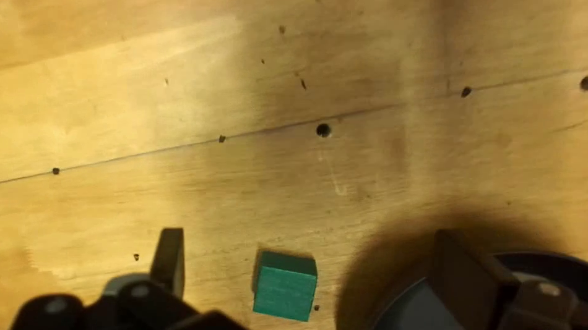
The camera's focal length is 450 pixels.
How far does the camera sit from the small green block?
about 362 mm
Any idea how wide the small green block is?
about 47 mm
